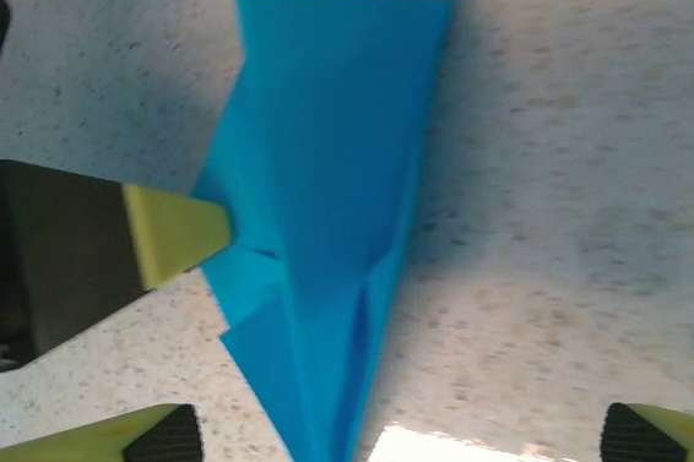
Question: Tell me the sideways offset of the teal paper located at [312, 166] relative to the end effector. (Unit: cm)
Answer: The sideways correction needed to align the end effector with the teal paper located at [312, 166] is 2.8 centimeters left.

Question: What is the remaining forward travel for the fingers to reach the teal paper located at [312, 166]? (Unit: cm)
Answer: In the pointing direction, the distance still to close between the jaws and the teal paper located at [312, 166] is 8.1 centimeters.

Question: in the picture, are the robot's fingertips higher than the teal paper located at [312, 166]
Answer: No.

